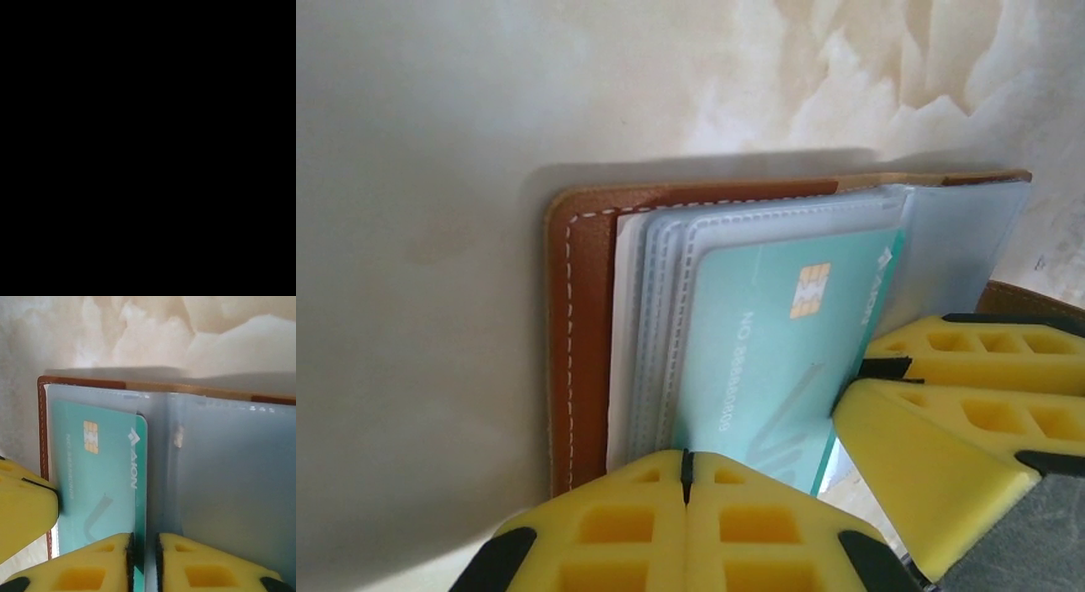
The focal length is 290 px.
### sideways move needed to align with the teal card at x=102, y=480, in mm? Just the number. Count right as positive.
-15

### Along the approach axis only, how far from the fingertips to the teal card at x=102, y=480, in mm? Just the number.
16

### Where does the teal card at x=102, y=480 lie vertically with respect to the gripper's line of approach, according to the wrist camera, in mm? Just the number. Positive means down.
-15

